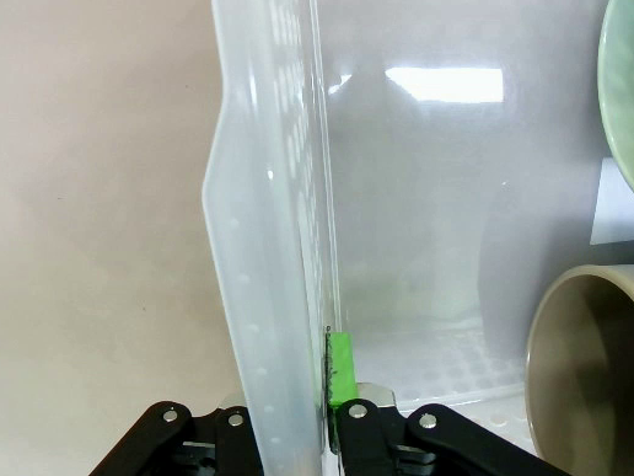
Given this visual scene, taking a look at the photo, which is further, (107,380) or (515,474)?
(107,380)

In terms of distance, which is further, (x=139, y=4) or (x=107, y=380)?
(x=107, y=380)

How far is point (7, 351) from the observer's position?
18.3 cm

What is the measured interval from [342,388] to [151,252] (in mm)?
94

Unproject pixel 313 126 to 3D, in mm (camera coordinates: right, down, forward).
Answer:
(-1, -40, 156)

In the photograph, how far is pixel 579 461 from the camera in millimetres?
157

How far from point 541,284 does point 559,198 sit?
42 mm

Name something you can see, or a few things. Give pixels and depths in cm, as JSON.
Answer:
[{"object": "brown cup", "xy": [598, 394], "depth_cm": 18.0}]

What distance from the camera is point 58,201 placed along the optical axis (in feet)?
0.508

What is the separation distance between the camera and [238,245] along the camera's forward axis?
0.079 metres

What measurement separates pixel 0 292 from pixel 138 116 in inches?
4.32

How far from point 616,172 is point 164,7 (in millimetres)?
199

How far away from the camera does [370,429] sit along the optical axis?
0.309 feet

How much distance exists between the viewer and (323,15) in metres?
0.143

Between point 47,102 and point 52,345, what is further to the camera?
point 52,345

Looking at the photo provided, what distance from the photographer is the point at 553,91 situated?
0.157 m

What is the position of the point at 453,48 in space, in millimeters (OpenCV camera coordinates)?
(51, -69, 149)

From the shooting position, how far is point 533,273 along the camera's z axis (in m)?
0.187
